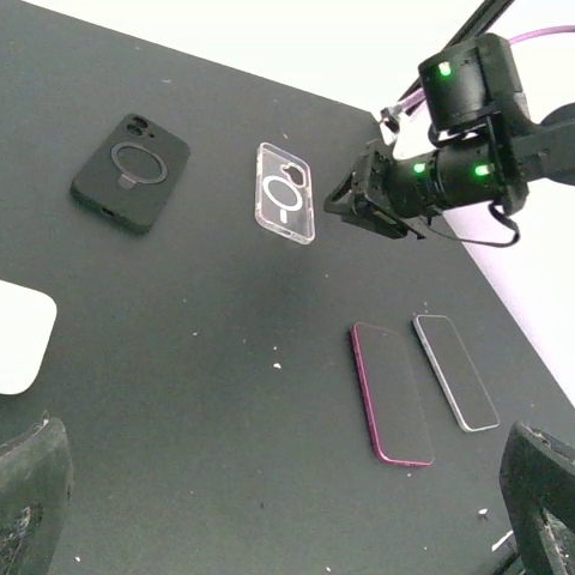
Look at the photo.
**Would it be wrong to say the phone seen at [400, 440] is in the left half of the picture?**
Yes

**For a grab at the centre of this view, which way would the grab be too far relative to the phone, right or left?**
Left

